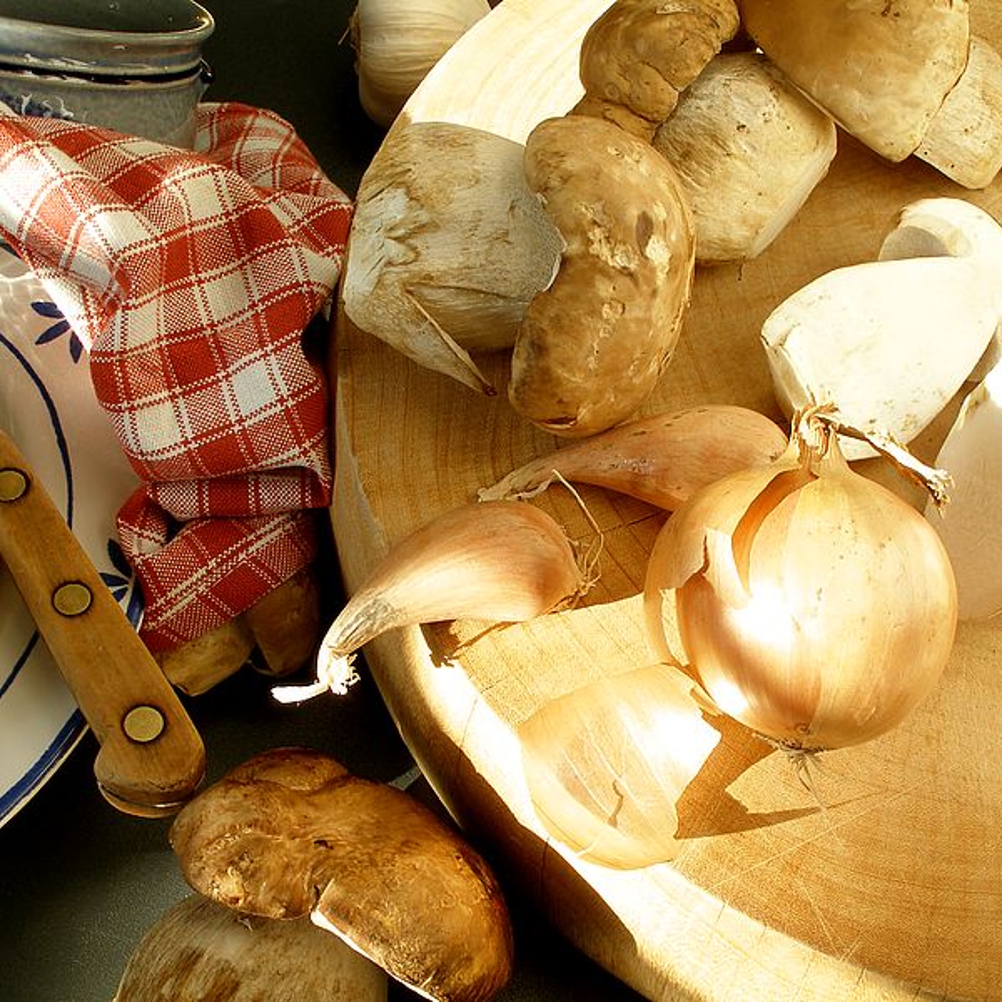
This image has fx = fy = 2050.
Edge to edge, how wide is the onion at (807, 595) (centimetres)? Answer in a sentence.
The real width of the onion at (807, 595) is roughly 6.6 cm.
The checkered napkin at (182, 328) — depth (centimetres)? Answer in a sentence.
From the lens, the checkered napkin at (182, 328) is about 54.6 cm away.
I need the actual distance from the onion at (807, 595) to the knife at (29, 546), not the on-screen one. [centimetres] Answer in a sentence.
Going straight from the onion at (807, 595) to the knife at (29, 546) covers 19.7 cm.
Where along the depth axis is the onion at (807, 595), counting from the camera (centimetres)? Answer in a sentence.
The onion at (807, 595) sits 43.5 cm from the camera.
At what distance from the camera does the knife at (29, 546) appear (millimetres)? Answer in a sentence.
The knife at (29, 546) sits 510 mm from the camera.
